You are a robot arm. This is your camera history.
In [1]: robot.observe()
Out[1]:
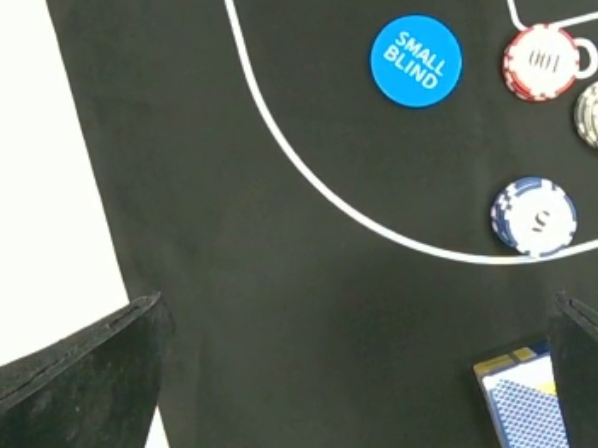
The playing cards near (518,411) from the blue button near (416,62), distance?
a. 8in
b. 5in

a

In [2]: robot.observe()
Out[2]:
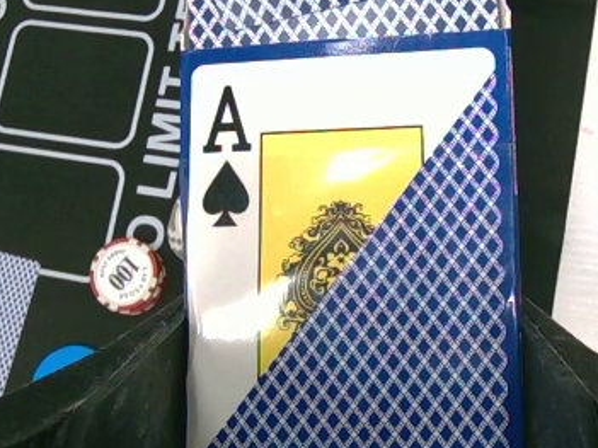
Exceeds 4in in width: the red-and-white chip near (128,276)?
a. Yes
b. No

b

